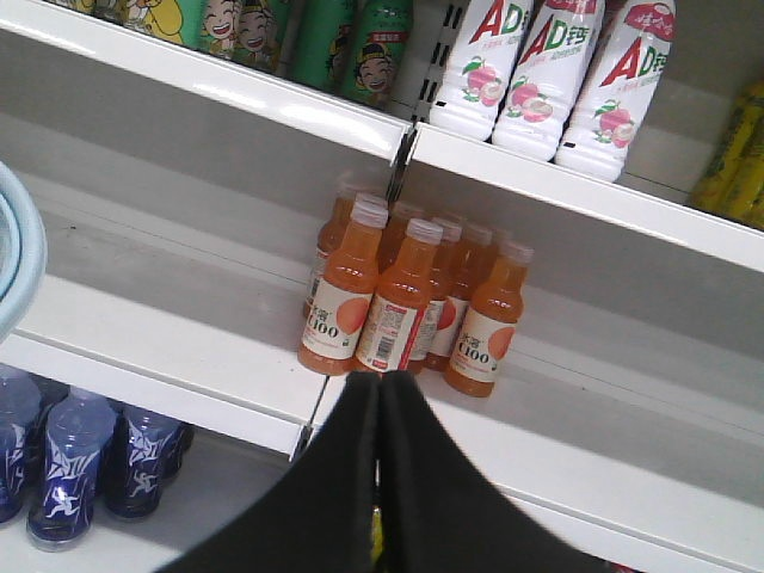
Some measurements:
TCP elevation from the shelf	255 mm
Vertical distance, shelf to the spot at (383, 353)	45 mm
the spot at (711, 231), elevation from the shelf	290 mm
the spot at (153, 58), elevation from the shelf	281 mm
